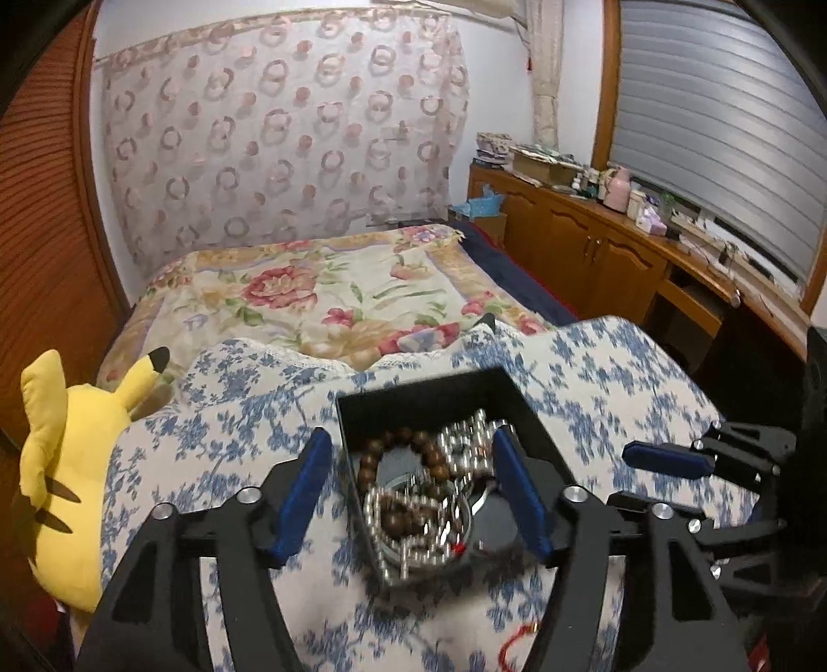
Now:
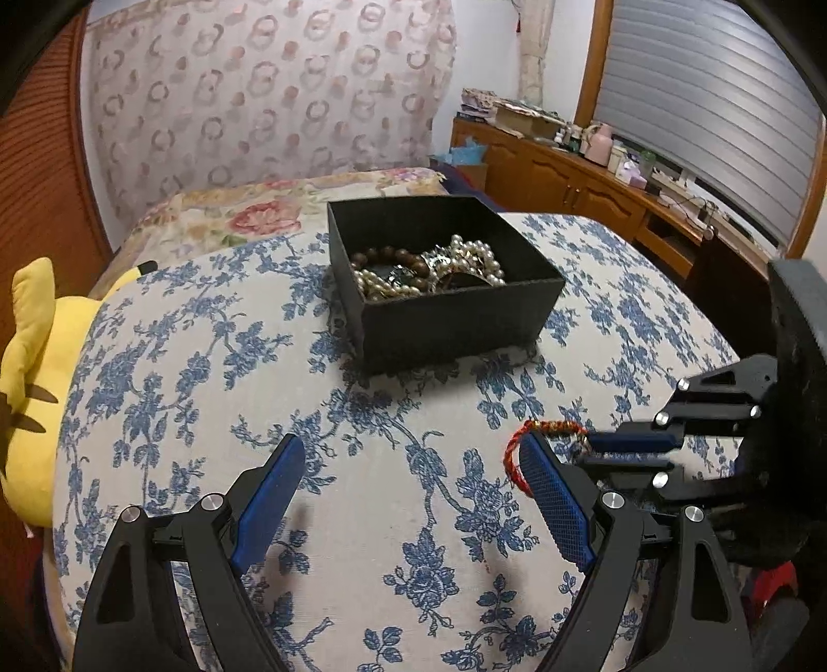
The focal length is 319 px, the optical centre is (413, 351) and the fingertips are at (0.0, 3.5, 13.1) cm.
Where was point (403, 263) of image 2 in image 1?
[421, 452]
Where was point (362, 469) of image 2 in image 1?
[384, 668]
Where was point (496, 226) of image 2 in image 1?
[523, 409]
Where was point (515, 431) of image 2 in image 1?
[517, 631]
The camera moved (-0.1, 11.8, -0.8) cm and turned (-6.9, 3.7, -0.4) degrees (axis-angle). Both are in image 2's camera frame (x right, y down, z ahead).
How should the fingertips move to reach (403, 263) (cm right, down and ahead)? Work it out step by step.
Match in image 1: (421, 452)
Lens distortion: small
Without the rotation = (421, 452) rotated by (6.9, -3.7, 0.4) degrees = (400, 411)
Parallax in y = 411 − 263 = 148 px
Pixels from centre = 411 − 351 = 60 px
Depth = (focal length × move down − pixels from centre × move ahead) / parallax = (319 × 11.8 − 60 × (-0.8)) / 148 = (3764.2 − (-48)) / 148 = 3812.2 / 148 = 25.8 cm
Right of the camera ≈ -0.8 cm
Down from the camera ≈ -7.3 cm
From the fingertips = (right, down, depth) − fingertips = (-0.8, -7.3, 25.8) − (0.0, 3.5, 13.1) = (-0.8, -10.8, 12.7) cm
Between the fingers? no
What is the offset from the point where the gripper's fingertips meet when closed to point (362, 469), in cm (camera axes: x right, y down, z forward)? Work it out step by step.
Match in image 1: (384, 668)
Lens distortion: too large to triangulate
Depth by eye ≈ 14.9 cm
Right of the camera ≈ -2.5 cm
Down from the camera ≈ 5.8 cm
From the fingertips = (right, down, depth) − fingertips = (-2.5, 5.8, 14.9) − (0.0, 3.5, 13.1) = (-2.5, 2.3, 1.8) cm
Between the fingers? no
